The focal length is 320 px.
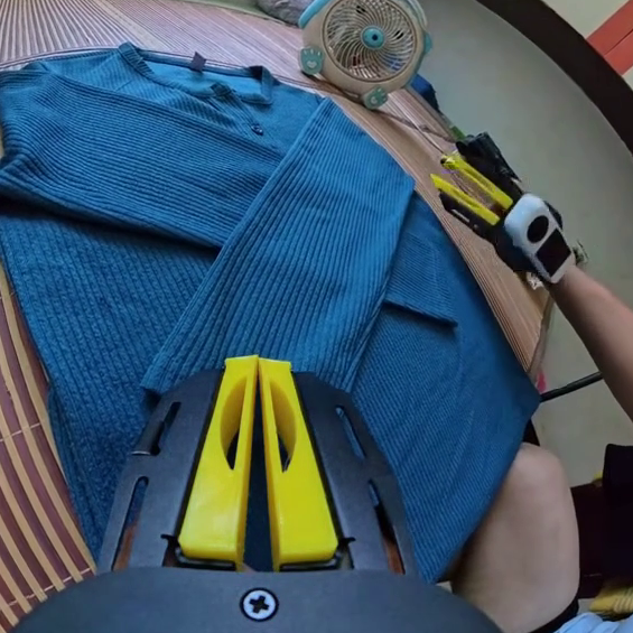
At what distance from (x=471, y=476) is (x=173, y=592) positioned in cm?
39.2

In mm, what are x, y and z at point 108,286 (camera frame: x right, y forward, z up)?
(-130, 173, 23)

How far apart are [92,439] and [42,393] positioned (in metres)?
0.047

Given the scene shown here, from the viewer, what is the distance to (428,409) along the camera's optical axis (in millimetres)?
327

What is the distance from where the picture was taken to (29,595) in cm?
7.1

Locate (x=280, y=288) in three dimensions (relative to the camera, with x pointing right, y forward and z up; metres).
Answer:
(-0.029, 0.261, 0.023)

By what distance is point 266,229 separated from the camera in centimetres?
28.0

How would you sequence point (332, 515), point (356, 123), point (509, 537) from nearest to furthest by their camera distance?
point (332, 515) → point (509, 537) → point (356, 123)

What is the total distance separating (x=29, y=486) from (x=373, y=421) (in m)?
0.259

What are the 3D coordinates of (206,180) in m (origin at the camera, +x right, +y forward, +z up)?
(-0.095, 0.269, 0.128)

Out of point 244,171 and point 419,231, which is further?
point 419,231

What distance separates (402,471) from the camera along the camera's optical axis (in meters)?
0.268

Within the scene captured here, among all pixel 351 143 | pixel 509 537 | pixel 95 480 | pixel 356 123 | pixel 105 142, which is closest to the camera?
pixel 95 480

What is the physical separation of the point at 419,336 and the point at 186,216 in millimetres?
279

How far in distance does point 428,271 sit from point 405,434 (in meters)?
0.243

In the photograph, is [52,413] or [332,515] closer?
[332,515]

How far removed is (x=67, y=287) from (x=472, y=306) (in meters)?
0.517

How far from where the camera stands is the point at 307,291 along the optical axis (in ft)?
0.919

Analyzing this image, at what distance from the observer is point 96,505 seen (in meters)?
0.108

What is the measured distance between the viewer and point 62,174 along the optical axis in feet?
0.578

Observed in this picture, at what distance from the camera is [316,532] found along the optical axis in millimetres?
61

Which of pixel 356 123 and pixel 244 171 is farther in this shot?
pixel 356 123

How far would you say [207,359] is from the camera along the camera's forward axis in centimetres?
19.1
